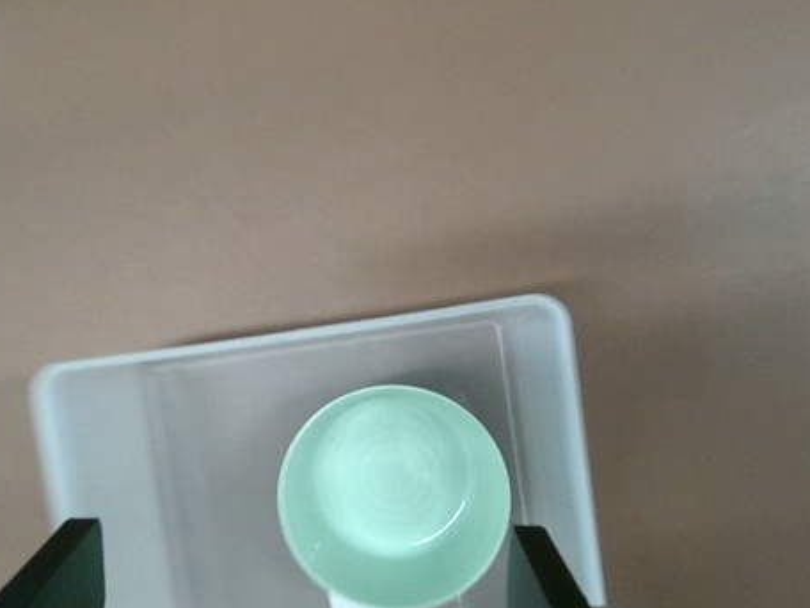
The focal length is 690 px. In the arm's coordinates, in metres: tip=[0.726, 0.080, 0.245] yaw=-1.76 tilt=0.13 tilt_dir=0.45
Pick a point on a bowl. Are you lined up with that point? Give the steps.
Bowl: at (393, 496)
Spot straight below the gripper: (368, 417)
Error right in the image ≈ 0.013 m
Error up in the image ≈ -0.047 m
Image right, in the arm's axes = (cos(yaw), sin(yaw)) = (cos(-1.76), sin(-1.76)) = (-0.188, -0.982)
Image up, in the arm's axes = (-sin(yaw), cos(yaw)) = (0.982, -0.188)
Move = error right * image right + error up * image up = 0.013 * (-0.188, -0.982) + (-0.047) * (0.982, -0.188) = (-0.049, -0.004) m
Goal = tip + move = (0.726, 0.080) + (-0.049, -0.004) = (0.677, 0.076) m
Distance to move = sqrt((-0.049)^2 + (-0.004)^2) = 0.049 m
Lined up (within 0.02 m)? 0.049 >= 0.02, so no
